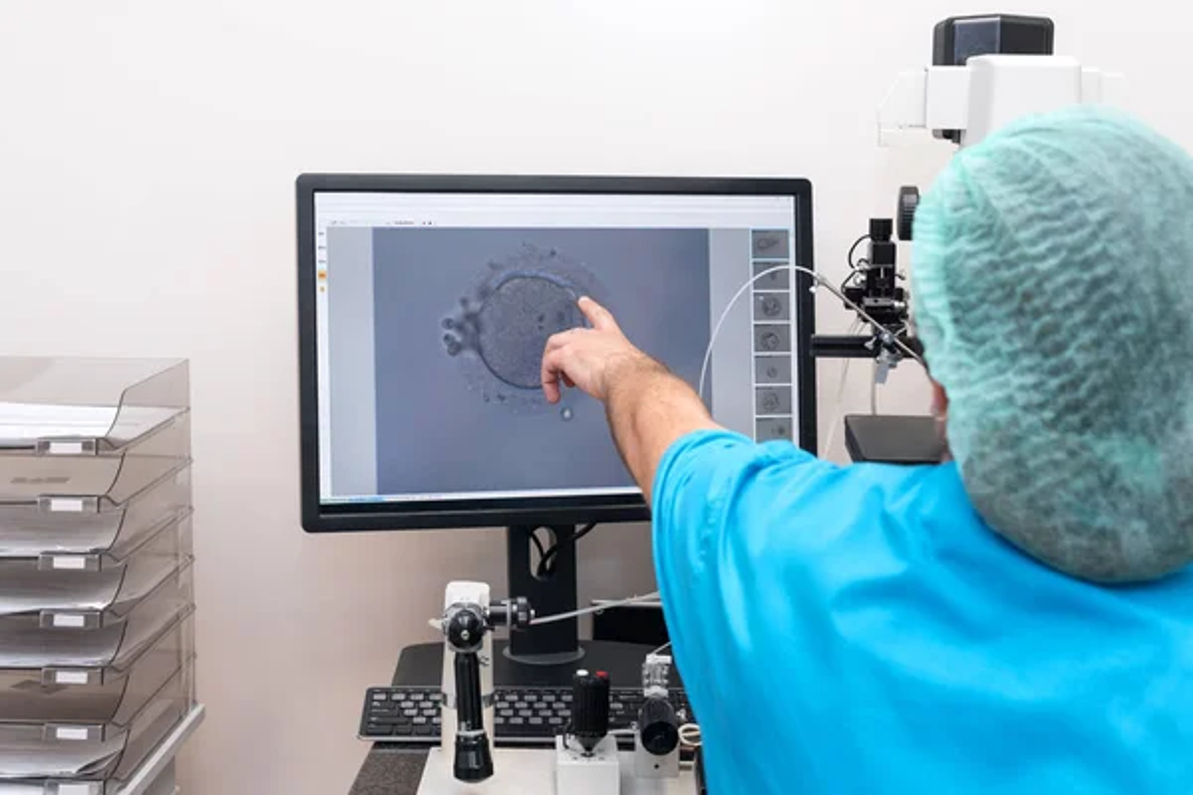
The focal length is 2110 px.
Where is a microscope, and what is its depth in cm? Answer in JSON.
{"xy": [959, 118], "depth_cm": 207.1}
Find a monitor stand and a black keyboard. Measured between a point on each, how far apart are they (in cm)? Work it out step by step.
Monitor stand: at (543, 597), depth ≈ 231.2 cm
Black keyboard: at (511, 716), depth ≈ 213.2 cm
Difference in the image plane ≈ 10.7 cm
Depth difference = 231.2 - 213.2 = 18.0 cm
Straight-line distance = √(difference in the image plane² + depth difference²) = √(10.7² + 18.0²) = 20.9 cm
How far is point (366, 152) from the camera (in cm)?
238.1
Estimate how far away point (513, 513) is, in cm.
224.9
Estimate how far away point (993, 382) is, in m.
1.54
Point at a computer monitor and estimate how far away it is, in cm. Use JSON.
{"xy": [490, 318], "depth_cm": 223.8}
